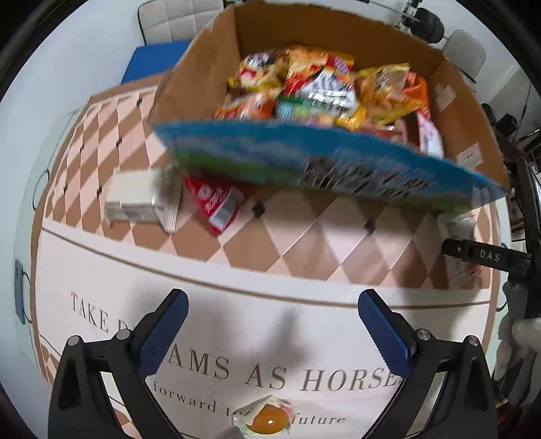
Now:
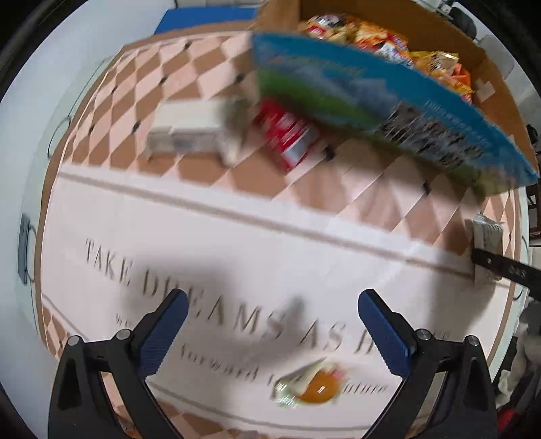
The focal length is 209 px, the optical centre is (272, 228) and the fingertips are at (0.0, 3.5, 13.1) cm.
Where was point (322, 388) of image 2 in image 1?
[270, 421]
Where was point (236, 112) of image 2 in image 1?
[172, 181]
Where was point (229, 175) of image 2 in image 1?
[171, 241]
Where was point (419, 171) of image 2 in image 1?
[361, 209]
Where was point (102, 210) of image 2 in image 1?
[80, 268]
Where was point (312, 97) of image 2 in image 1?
[224, 166]
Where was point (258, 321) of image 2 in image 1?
[208, 364]
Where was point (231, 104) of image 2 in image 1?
[166, 173]
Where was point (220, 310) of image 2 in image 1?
[177, 354]
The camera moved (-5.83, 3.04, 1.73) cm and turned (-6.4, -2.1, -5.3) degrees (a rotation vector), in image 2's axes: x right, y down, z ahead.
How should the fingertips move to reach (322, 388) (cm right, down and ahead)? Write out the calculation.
Same point in image 1: (270, 421)
Lens distortion: too large to triangulate
Depth by eye ≈ 14.8 cm
Right of the camera ≈ 4.7 cm
Down from the camera ≈ 15.0 cm
Offset = (right, down, depth) − fingertips = (4.7, 15.0, 14.8) − (0.0, 3.5, 13.1) = (4.7, 11.5, 1.7) cm
Between the fingers? no
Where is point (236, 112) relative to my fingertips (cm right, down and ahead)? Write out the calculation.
Same point in image 1: (172, 181)
Lens distortion: too large to triangulate
Depth by eye ≈ 18.3 cm
Right of the camera ≈ -3.6 cm
Down from the camera ≈ -11.5 cm
Offset = (right, down, depth) − fingertips = (-3.6, -11.5, 18.3) − (0.0, 3.5, 13.1) = (-3.6, -15.0, 5.2) cm
Between the fingers? no
